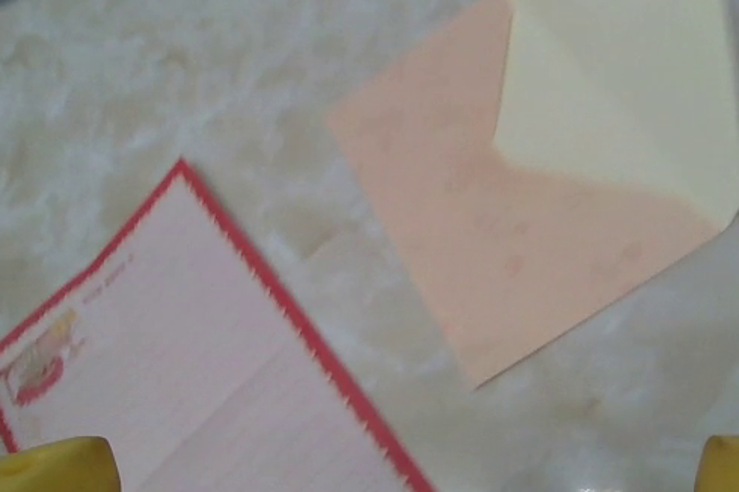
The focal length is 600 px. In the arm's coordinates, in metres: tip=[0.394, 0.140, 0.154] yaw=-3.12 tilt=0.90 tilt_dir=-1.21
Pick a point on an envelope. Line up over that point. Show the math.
Envelope: pixel (549, 151)
Going straight down, the gripper lands at: (556, 471)
Error right in the image: about 0.011 m
Error up in the image: about 0.128 m
Image right, in the arm's axes = (cos(yaw), sin(yaw)) = (cos(-3.12), sin(-3.12)) = (-1.000, -0.022)
Image up, in the arm's axes = (-sin(yaw), cos(yaw)) = (0.022, -1.000)
Move = error right * image right + error up * image up = 0.011 * (-1.000, -0.022) + 0.128 * (0.022, -1.000) = (-0.008, -0.128) m
Goal = tip + move = (0.394, 0.140) + (-0.008, -0.128) = (0.386, 0.012) m
Distance to move = sqrt((-0.008)^2 + (-0.128)^2) = 0.128 m
Already lined up (within 0.02 m)? 0.128 >= 0.02, so no
